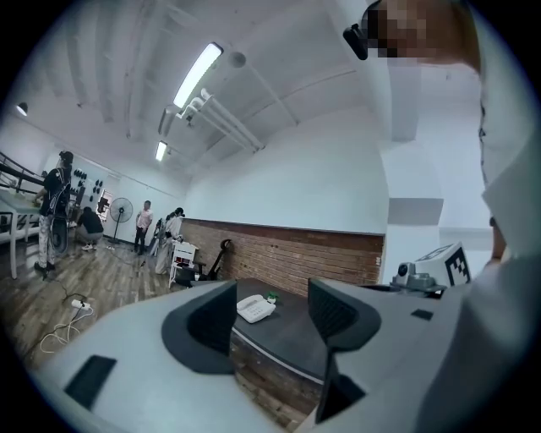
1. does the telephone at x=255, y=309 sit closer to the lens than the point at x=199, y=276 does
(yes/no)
Yes.
